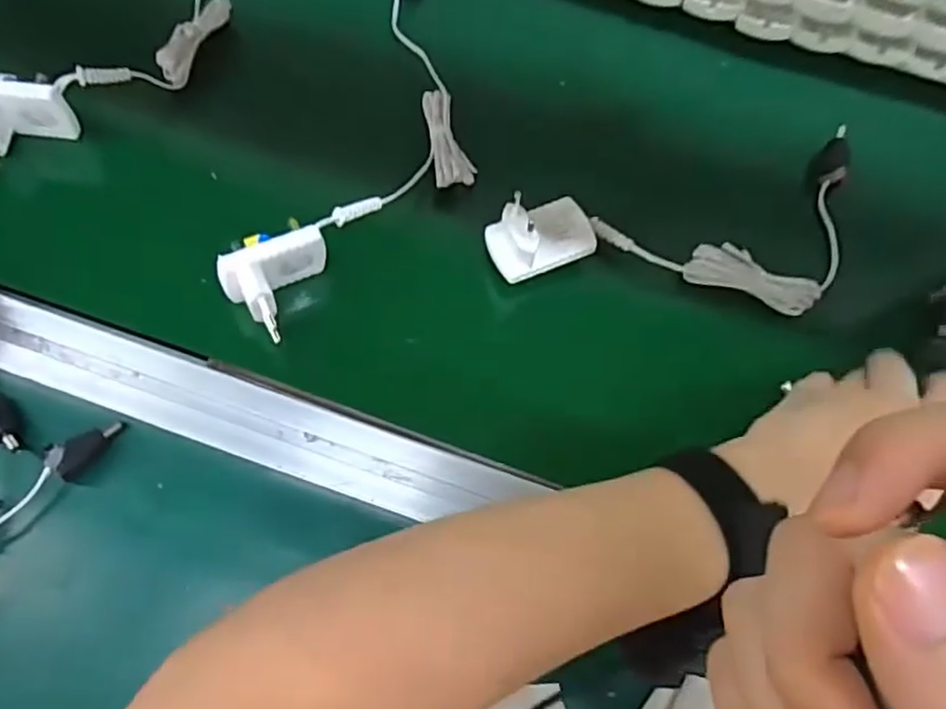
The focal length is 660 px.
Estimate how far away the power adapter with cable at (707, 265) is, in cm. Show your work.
Edges: (486, 249), (847, 174)
Actual span ≈ 22.2 cm
Span in pixels = sqrt((847 - 486)^2 + (249 - 174)^2) = 369 px
Depth = focal length * actual span / span in pixels = 660 * 22.2 / 369 = 39.7 cm
